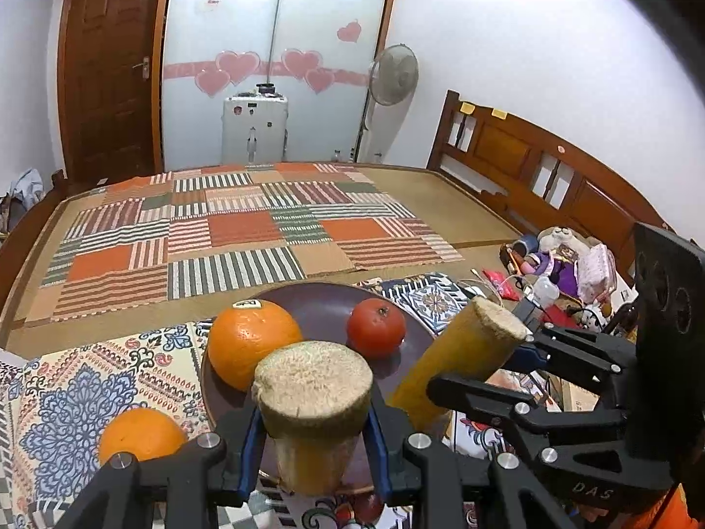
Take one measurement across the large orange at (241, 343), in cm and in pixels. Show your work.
Actual size ≈ 6.3 cm
Edge pixels: (213, 370), (282, 307)
Apparent size = sqrt((282 - 213)^2 + (370 - 307)^2) = 93 px
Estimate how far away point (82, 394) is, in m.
0.191
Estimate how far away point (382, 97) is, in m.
1.418
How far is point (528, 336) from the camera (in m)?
0.146
